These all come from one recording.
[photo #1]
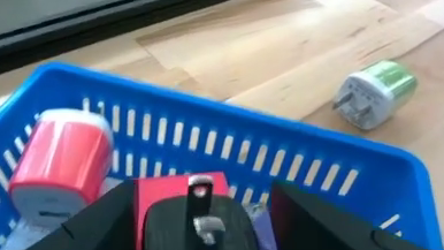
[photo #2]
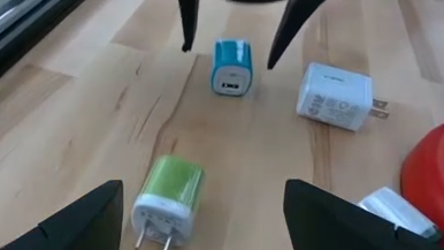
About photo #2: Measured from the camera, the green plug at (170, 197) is 17cm away.
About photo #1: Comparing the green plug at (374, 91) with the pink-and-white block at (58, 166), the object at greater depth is the green plug.
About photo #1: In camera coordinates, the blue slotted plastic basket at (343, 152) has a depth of 14cm.
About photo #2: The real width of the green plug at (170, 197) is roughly 3cm.
